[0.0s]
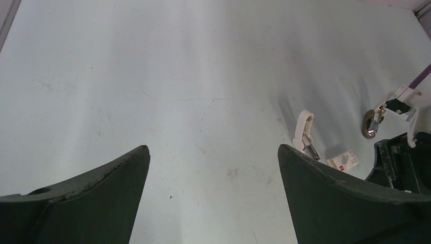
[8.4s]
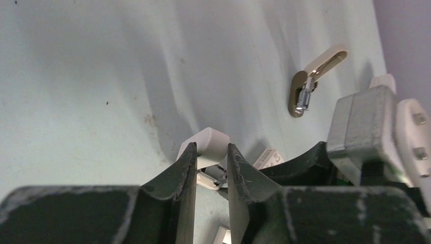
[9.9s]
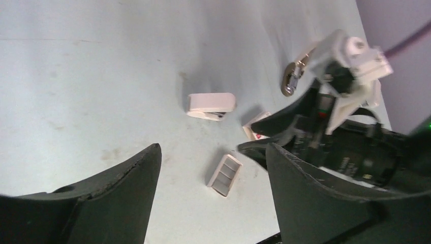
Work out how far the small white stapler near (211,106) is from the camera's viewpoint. about 28.6 centimetres
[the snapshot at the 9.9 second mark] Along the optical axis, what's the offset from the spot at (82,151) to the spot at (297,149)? about -3.4 centimetres
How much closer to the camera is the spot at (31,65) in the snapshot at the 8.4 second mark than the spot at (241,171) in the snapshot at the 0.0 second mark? 22.1 centimetres
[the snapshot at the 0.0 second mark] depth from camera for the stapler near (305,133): about 40.3 centimetres
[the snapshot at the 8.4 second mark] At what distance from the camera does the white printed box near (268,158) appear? about 26.0 centimetres
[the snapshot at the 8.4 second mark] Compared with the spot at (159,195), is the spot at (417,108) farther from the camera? yep
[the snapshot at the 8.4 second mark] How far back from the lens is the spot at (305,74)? about 30.8 centimetres
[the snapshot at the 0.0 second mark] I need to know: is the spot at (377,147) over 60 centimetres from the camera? nope
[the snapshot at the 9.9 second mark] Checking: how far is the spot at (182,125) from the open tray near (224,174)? about 9.5 centimetres
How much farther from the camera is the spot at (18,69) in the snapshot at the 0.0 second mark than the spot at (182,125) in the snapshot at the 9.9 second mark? 5.5 centimetres
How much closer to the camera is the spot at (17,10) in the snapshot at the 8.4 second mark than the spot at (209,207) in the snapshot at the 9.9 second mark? 14.7 centimetres
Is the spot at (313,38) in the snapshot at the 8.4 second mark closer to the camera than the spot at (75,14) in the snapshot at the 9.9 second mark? nope
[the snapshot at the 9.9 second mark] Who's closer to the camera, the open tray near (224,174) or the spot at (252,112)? the open tray near (224,174)
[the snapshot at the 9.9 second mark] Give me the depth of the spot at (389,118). about 67.3 centimetres
